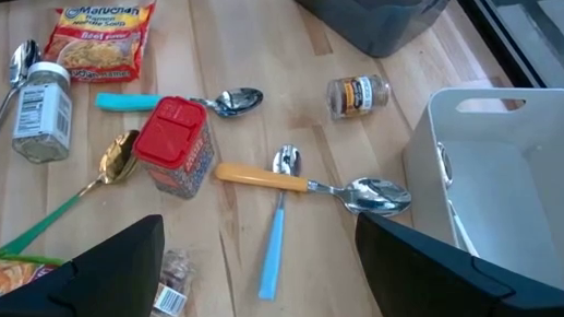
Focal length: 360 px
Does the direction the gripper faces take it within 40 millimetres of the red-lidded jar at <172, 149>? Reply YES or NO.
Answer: NO
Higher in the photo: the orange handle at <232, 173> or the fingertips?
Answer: The orange handle at <232, 173> is higher in the photo.
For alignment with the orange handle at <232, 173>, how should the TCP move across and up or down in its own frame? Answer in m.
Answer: Aligning the claw with the orange handle at <232, 173> in the end effector's frame takes 0.01 metres left and 0.07 metres down.
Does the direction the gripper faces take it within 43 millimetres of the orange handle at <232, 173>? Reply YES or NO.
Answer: NO
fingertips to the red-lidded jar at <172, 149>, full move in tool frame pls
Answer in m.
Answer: The gripper should go 0.06 metres left, 0.03 metres down and 0.19 metres forward.
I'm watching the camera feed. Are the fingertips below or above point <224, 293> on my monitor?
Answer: In the photo, the fingertips are above point <224, 293>.
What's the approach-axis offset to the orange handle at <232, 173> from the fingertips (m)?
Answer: The orange handle at <232, 173>: 0.25 metres.
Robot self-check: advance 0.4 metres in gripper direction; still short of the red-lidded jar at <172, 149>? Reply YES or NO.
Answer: NO
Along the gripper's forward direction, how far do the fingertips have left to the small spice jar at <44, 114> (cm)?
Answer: I'd say 27 centimetres.
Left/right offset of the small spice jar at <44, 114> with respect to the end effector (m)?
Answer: Probably 0.21 metres left.
